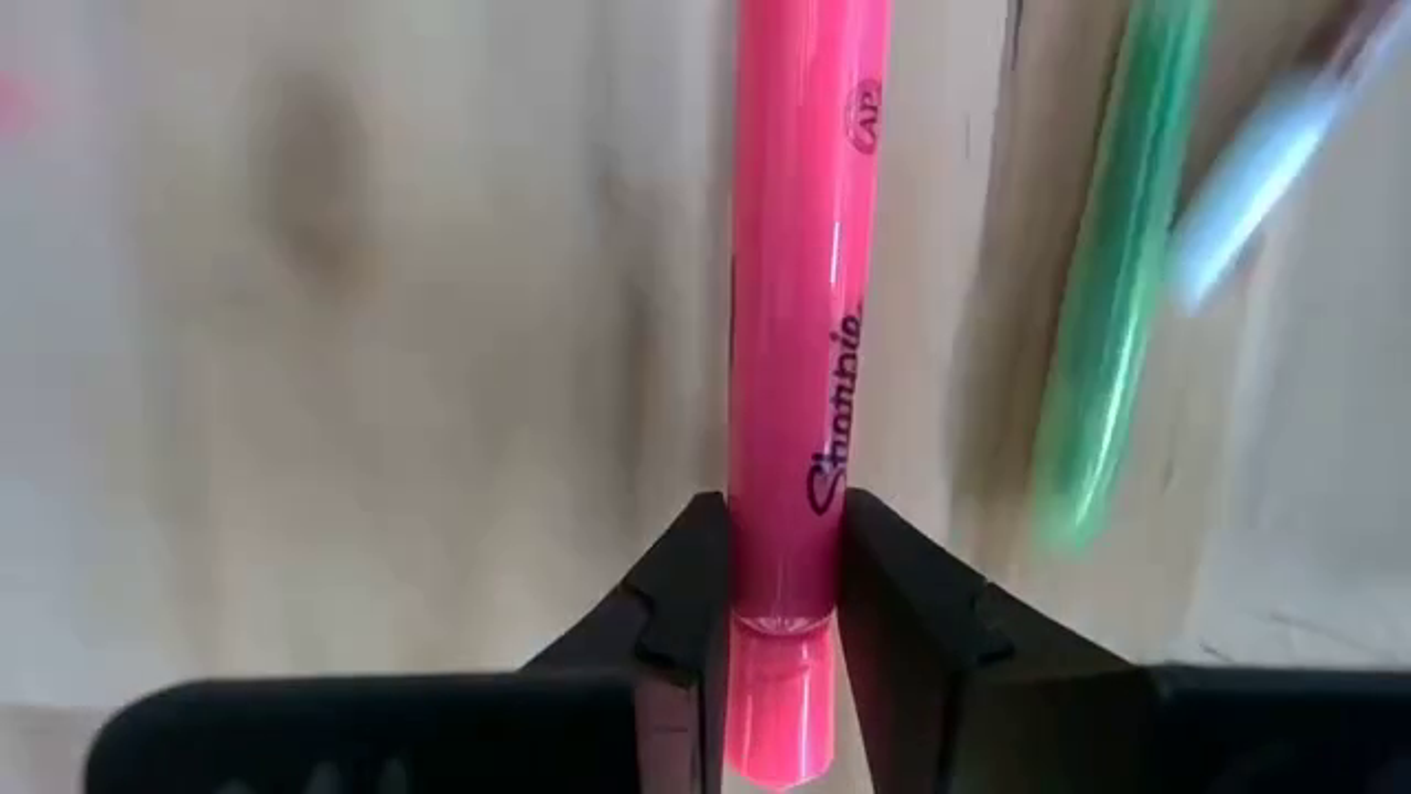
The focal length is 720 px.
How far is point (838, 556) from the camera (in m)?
0.092
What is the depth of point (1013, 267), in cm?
11.2
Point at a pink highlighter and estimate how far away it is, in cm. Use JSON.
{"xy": [810, 40], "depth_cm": 8.0}
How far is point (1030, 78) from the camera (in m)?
0.107
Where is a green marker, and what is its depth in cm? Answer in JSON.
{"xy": [1118, 256], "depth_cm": 10.8}
